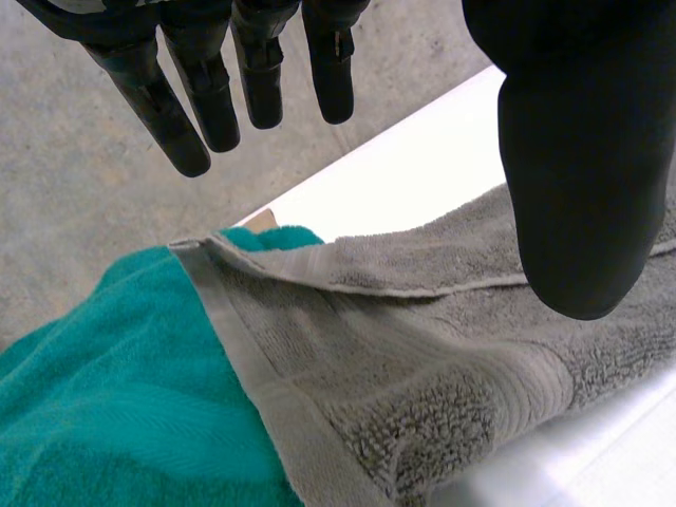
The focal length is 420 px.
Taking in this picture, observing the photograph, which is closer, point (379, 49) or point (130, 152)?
point (130, 152)

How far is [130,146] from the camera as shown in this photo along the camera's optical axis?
21.11 inches

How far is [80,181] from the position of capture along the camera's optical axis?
0.53 metres

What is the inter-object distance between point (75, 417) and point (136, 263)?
20.2cm

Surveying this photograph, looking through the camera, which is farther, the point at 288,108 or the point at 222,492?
the point at 288,108

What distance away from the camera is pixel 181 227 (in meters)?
0.59

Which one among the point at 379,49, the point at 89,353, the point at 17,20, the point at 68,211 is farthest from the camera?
the point at 379,49

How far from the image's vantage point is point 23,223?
521mm

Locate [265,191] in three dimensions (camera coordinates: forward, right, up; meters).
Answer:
(0.628, -0.111, 0.099)

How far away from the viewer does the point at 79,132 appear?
50.9 centimetres

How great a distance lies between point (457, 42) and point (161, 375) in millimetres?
673

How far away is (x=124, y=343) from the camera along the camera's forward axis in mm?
266

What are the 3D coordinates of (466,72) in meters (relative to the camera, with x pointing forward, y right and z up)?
(0.694, 0.214, 0.311)

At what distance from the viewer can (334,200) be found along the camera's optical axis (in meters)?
0.55

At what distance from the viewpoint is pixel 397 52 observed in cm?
64.1

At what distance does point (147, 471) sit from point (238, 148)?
471 millimetres

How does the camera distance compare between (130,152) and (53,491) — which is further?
(130,152)

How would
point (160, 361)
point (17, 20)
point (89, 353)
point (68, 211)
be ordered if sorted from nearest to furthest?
point (160, 361) < point (89, 353) < point (17, 20) < point (68, 211)

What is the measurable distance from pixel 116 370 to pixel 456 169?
1.294 feet

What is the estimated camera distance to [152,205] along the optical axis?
57.0 cm

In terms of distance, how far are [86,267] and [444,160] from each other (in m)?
0.50

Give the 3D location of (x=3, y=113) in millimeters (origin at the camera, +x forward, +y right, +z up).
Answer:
(475, -387, 166)

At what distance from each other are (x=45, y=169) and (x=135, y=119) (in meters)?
0.12
